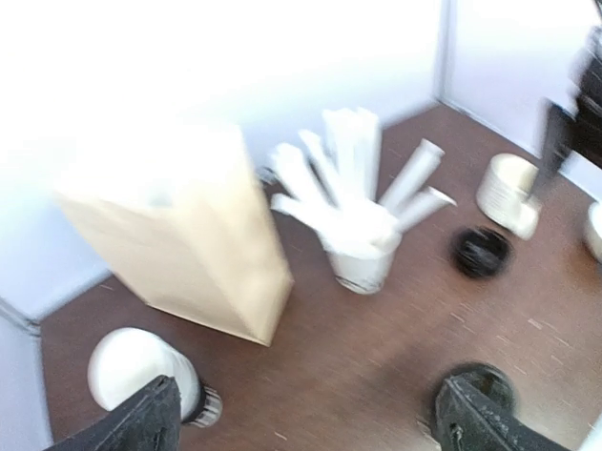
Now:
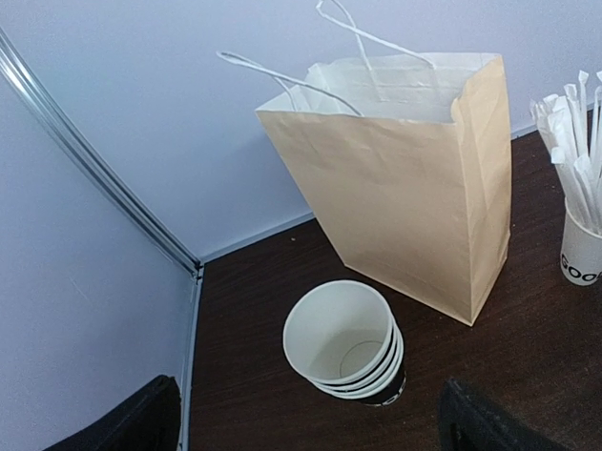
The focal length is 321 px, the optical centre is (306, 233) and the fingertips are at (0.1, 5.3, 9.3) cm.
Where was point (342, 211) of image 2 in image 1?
[130, 265]
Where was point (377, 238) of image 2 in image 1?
[164, 285]
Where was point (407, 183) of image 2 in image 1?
[162, 246]
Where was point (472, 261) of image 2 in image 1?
[236, 297]
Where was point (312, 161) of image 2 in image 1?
[94, 228]
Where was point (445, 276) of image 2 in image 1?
[224, 309]
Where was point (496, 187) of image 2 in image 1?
[251, 231]
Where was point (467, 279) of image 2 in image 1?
[237, 311]
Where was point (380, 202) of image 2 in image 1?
[152, 259]
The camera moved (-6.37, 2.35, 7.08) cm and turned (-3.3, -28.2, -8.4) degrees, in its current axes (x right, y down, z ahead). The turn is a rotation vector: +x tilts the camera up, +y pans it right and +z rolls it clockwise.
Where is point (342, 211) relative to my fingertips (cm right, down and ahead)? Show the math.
Match in image 1: (130, 265)
Lens distortion: too large to triangulate
Depth by eye ≈ 34.5 cm
Right of the camera = (x - centre x) * depth / focal length = (342 - 306) * 34.5 / 321 = 3.9 cm
Down from the camera = (y - centre y) * depth / focal length = (211 - 233) * 34.5 / 321 = -2.4 cm
Offset = (right, down, depth) - fingertips = (3.9, -2.4, 34.5) - (0.1, 5.3, 9.3) = (3.8, -7.7, 25.2) cm
Between the fingers? no
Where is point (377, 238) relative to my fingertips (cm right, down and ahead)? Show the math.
Match in image 1: (164, 285)
Lens distortion: too large to triangulate
Depth by eye ≈ 33.8 cm
Right of the camera = (x - centre x) * depth / focal length = (377 - 306) * 33.8 / 321 = 7.5 cm
Down from the camera = (y - centre y) * depth / focal length = (238 - 233) * 33.8 / 321 = 0.5 cm
Offset = (right, down, depth) - fingertips = (7.5, 0.5, 33.8) - (0.1, 5.3, 9.3) = (7.4, -4.8, 24.5) cm
Between the fingers? no
